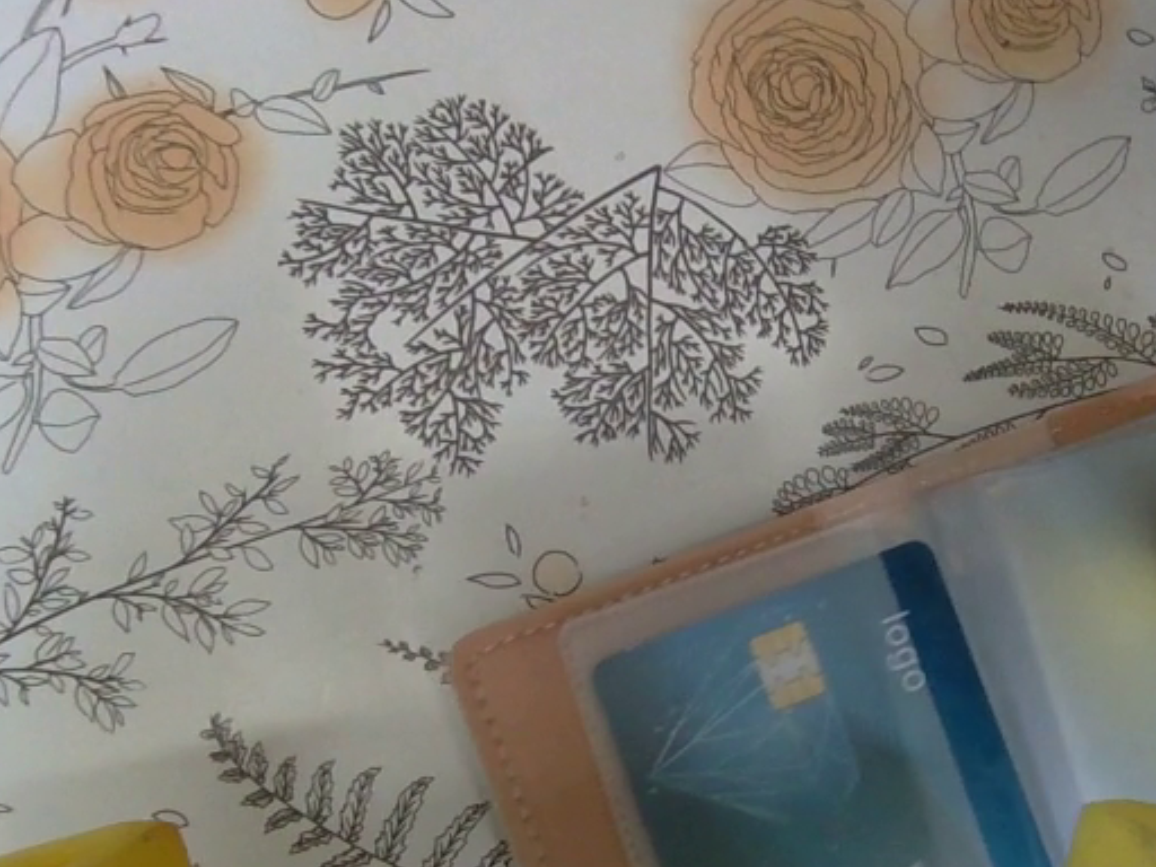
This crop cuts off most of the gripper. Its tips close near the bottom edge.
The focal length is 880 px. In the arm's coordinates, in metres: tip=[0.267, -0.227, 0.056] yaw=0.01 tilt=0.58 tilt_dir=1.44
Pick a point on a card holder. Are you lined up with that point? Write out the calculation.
Card holder: pixel (527, 850)
Spot straight below the gripper: (602, 792)
Error right in the image ≈ -0.012 m
Error up in the image ≈ -0.009 m
Image right, in the arm's axes = (cos(yaw), sin(yaw)) = (cos(0.01), sin(0.01)) = (1.000, 0.010)
Image up, in the arm's axes = (-sin(yaw), cos(yaw)) = (-0.010, 1.000)
Move = error right · image right + error up · image up = -0.012 · (1.000, 0.010) + (-0.009) · (-0.010, 1.000) = (-0.012, -0.009) m
Goal = tip + move = (0.267, -0.227) + (-0.012, -0.009) = (0.255, -0.236) m
Length of the move = √((-0.012)² + (-0.009)²) = 0.015 m
Lined up (within 0.02 m)? 0.015 < 0.02, so yes
